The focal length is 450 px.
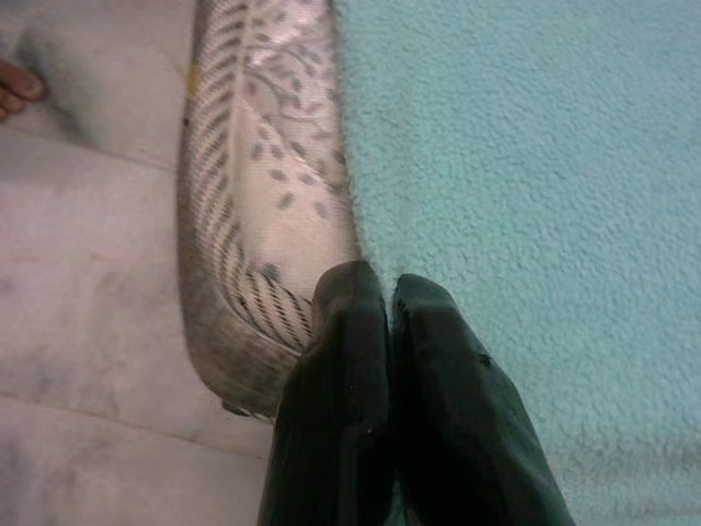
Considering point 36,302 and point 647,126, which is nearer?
point 647,126

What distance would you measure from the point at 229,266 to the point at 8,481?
543 mm

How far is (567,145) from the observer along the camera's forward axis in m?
0.114

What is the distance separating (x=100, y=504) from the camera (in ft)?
1.512

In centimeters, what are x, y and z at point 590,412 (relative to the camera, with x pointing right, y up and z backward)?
(5.2, -3.4, -9.6)

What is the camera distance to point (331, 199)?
0.336 ft

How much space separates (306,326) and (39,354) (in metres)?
0.537

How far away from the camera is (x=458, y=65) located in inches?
4.77

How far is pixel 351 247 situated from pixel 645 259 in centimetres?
7.8

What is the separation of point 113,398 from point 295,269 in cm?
48.8

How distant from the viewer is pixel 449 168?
4.30 inches

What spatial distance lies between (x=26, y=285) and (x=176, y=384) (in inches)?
8.55

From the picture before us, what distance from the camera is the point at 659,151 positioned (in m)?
0.124

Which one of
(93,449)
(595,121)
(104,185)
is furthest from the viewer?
(104,185)

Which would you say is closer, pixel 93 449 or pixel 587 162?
pixel 587 162

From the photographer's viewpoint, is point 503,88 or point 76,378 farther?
point 76,378

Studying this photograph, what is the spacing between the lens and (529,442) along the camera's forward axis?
0.204 feet

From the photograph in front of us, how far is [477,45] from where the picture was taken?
0.122 meters

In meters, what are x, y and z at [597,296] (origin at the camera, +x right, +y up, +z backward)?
(0.060, -0.009, -0.109)

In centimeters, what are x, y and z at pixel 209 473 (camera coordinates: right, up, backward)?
(-15.8, -23.1, -47.3)

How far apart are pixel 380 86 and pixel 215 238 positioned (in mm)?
55

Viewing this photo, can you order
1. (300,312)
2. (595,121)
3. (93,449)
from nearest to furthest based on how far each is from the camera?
(300,312) < (595,121) < (93,449)

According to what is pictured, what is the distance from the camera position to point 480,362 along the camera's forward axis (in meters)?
0.067
